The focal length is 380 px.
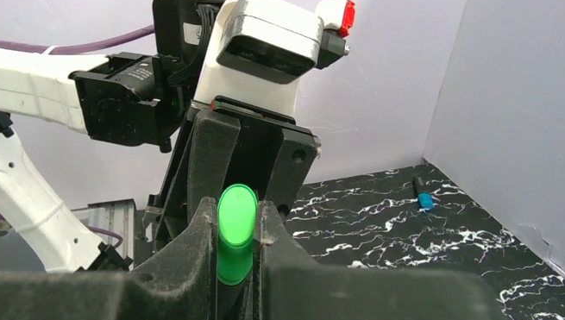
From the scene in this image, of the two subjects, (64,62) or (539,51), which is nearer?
(64,62)

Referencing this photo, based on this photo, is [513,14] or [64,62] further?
[513,14]

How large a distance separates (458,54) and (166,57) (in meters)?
0.776

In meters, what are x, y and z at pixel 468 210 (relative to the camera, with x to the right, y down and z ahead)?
(0.383, 0.103, 0.790)

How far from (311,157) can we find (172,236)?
0.089 m

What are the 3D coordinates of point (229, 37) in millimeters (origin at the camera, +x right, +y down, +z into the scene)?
(-23, -52, 158)

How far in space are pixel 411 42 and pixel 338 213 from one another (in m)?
0.399

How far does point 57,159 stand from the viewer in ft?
2.276

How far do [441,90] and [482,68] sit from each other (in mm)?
127

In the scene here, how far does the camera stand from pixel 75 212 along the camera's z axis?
2.463 ft

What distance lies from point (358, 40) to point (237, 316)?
69.5 cm

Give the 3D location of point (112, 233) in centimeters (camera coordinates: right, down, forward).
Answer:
(-32.1, 13.9, 68.5)

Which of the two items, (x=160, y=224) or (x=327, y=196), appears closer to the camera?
(x=160, y=224)

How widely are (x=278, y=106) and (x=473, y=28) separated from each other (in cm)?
76.8

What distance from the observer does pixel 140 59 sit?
295 millimetres

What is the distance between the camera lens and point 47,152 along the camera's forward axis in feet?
2.226

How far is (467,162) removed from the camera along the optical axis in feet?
2.876

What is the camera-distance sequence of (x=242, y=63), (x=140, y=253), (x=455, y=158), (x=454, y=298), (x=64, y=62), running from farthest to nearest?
(x=455, y=158) > (x=140, y=253) > (x=64, y=62) > (x=242, y=63) > (x=454, y=298)

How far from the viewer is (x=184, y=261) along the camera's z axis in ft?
0.270

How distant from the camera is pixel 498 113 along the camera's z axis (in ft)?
2.572

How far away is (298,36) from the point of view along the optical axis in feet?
0.517

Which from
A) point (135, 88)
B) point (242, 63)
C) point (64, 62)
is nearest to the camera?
point (242, 63)

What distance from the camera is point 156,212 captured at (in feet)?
0.723
